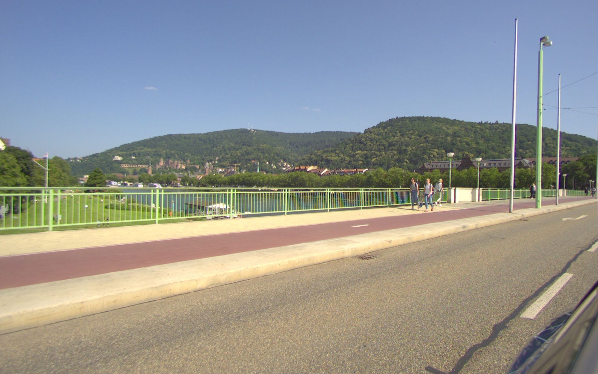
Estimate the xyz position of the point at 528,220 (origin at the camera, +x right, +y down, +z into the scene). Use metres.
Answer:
(10.60, 1.63, 14.03)

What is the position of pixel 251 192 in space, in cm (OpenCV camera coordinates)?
(-157, 30, 1122)

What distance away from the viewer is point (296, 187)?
1253 cm

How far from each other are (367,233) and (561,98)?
2564 centimetres

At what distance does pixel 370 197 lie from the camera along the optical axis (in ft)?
52.0

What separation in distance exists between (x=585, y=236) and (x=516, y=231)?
173 cm

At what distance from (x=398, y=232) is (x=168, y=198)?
6762 mm

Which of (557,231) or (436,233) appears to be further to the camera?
(557,231)

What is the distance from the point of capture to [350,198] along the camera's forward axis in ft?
48.7

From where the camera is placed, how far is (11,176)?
64595mm

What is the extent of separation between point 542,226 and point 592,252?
5.77 metres

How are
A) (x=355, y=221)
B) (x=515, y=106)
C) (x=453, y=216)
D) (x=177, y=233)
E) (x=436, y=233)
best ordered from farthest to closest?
(x=515, y=106) → (x=453, y=216) → (x=355, y=221) → (x=436, y=233) → (x=177, y=233)

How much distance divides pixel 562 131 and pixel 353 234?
2543cm

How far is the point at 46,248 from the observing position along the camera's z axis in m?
5.80

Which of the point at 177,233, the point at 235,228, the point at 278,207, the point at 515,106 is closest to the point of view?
the point at 177,233

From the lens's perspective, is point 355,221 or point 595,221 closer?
point 355,221

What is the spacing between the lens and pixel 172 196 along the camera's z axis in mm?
9375

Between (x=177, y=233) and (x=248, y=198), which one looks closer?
(x=177, y=233)

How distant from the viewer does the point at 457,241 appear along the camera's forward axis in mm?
8443

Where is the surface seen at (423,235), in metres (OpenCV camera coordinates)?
(3.65, 1.41, 8.77)

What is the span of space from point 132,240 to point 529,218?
17.1 meters

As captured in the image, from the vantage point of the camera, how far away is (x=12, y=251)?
551 centimetres

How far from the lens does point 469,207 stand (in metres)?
18.3
